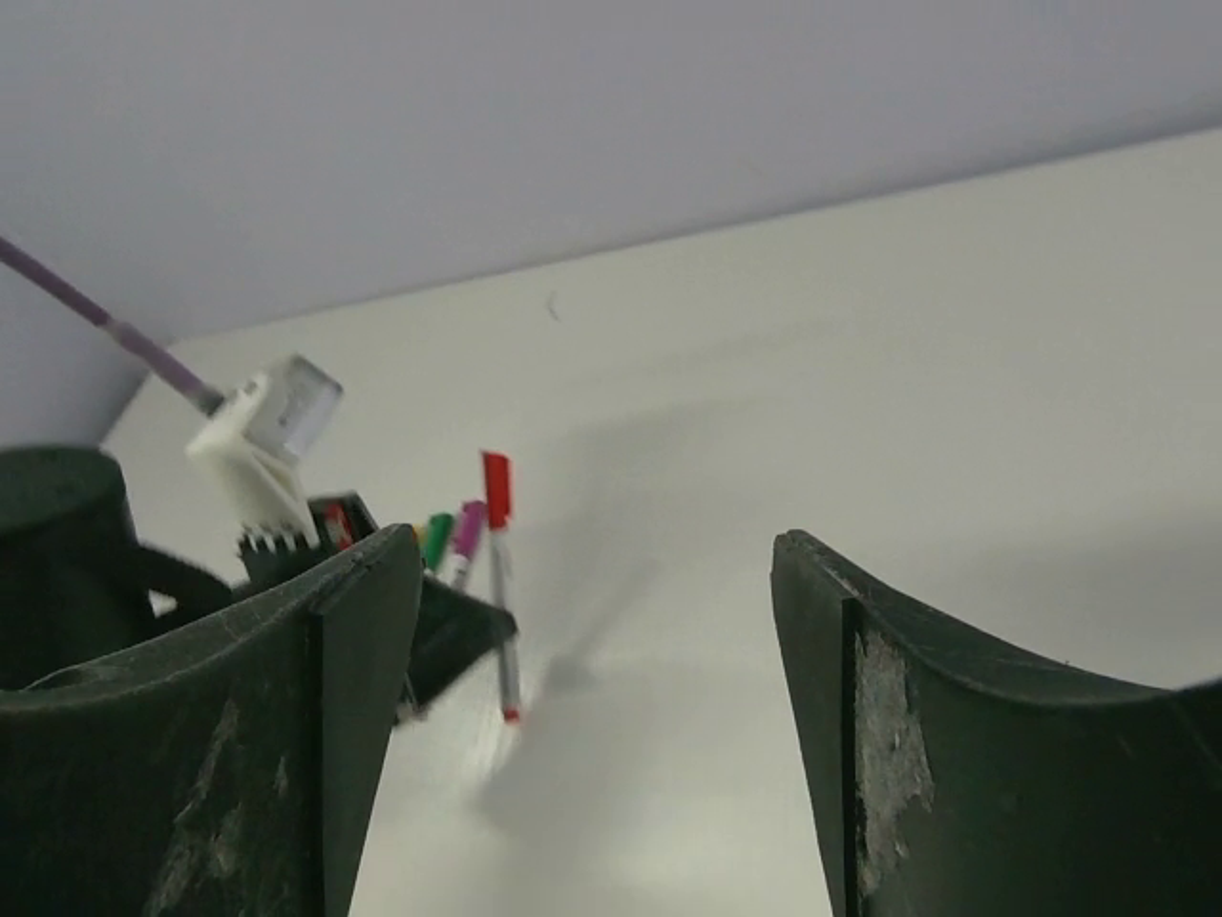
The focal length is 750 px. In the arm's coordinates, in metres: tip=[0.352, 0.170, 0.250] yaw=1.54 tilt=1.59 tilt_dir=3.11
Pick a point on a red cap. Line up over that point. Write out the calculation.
Red cap: pixel (499, 467)
Where the gripper would land: (820, 830)
Gap right in the image ~ -0.123 m
Gap up in the image ~ 0.163 m
Image right, in the arm's axes = (cos(yaw), sin(yaw)) = (cos(1.54), sin(1.54)) = (0.031, 1.000)
Image up, in the arm's axes = (-sin(yaw), cos(yaw)) = (-1.000, 0.031)
Move = gap right * image right + gap up * image up = -0.123 * (0.031, 1.000) + 0.163 * (-1.000, 0.031) = (-0.167, -0.118) m
Goal = tip + move = (0.352, 0.170) + (-0.167, -0.118) = (0.185, 0.052) m
Length of the move = sqrt((-0.167)**2 + (-0.118)**2) = 0.204 m
Lined up already (within 0.02 m)? 0.204 >= 0.02, so no
